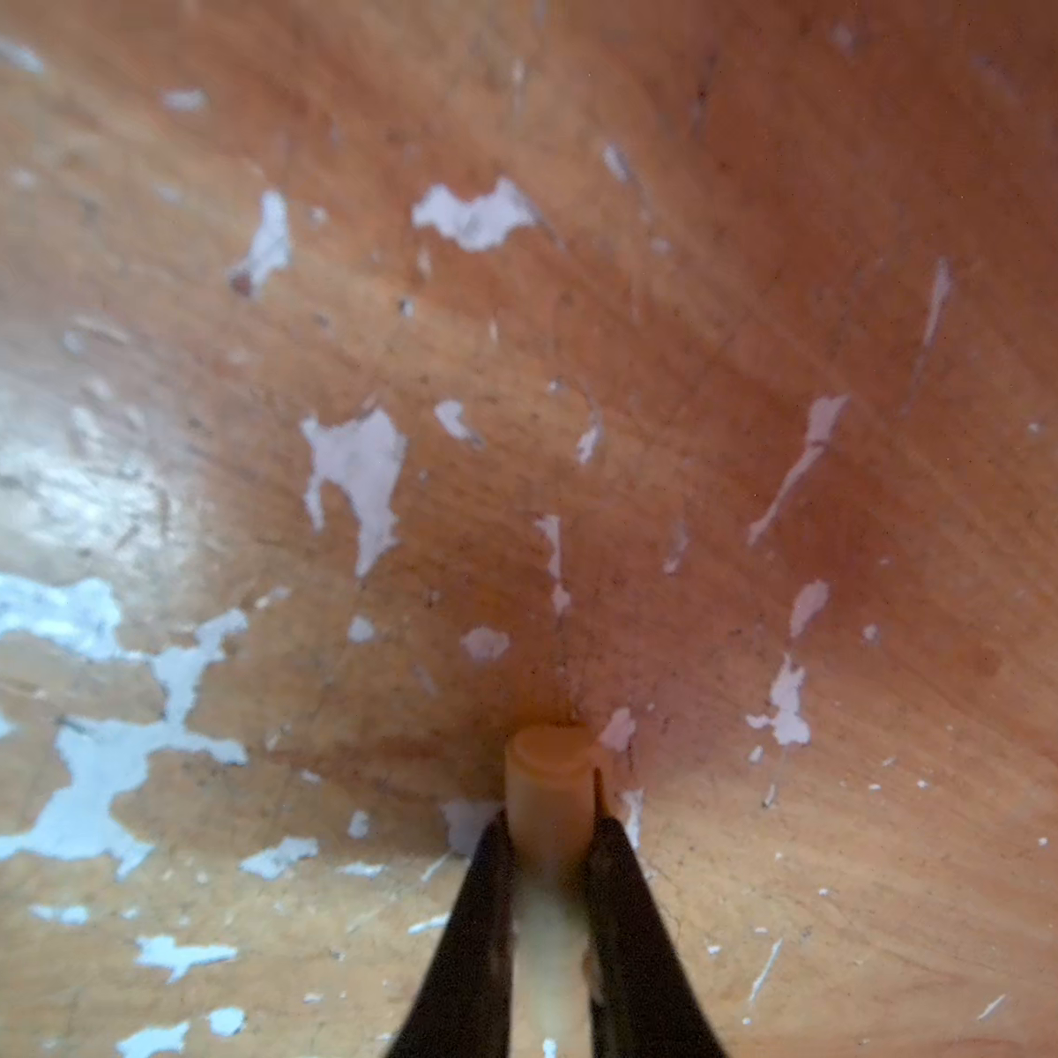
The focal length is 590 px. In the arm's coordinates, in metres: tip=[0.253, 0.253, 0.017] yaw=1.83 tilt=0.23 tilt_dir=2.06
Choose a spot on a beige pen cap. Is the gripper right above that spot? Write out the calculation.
Beige pen cap: at (547, 765)
Going straight down, the gripper lands at: (547, 850)
Error right in the picture ~ -0.001 m
Error up in the picture ~ 0.021 m
Picture right, in the arm's axes = (cos(yaw), sin(yaw)) = (cos(1.83), sin(1.83)) = (-0.256, 0.967)
Picture up, in the arm's axes = (-sin(yaw), cos(yaw)) = (-0.967, -0.256)
Move = error right * picture right + error up * picture up = -0.001 * (-0.256, 0.967) + 0.021 * (-0.967, -0.256) = (-0.020, -0.006) m
Target = tip + move = (0.253, 0.253) + (-0.020, -0.006) = (0.233, 0.247) m
Length of the move = sqrt((-0.020)**2 + (-0.006)**2) = 0.021 m
Lined up (within 0.02 m)? 0.021 >= 0.02, so no
